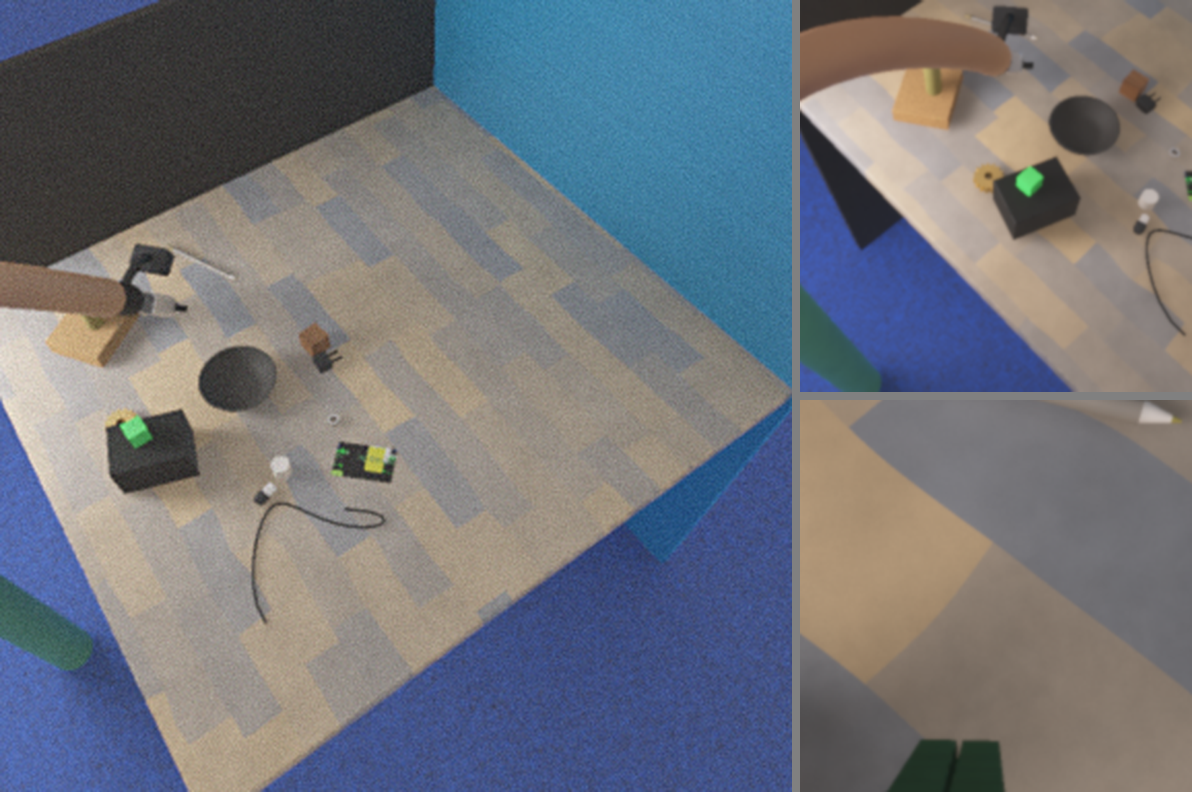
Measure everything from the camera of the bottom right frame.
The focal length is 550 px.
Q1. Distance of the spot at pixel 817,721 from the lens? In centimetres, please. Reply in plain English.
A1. I'd say 14.3 centimetres.

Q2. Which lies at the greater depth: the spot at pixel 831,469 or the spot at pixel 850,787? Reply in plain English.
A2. It would be the spot at pixel 831,469.

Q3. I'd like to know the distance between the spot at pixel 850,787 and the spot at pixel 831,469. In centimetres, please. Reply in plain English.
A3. About 9.1 centimetres, straight-line.

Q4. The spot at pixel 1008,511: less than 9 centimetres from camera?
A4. no

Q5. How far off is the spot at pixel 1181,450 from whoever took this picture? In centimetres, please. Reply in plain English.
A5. Depth: 16.5 centimetres.

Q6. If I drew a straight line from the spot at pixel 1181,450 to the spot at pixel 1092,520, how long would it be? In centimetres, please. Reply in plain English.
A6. 3.7 centimetres

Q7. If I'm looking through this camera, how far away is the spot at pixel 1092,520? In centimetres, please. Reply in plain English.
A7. Roughly 15.9 centimetres from the viewpoint.

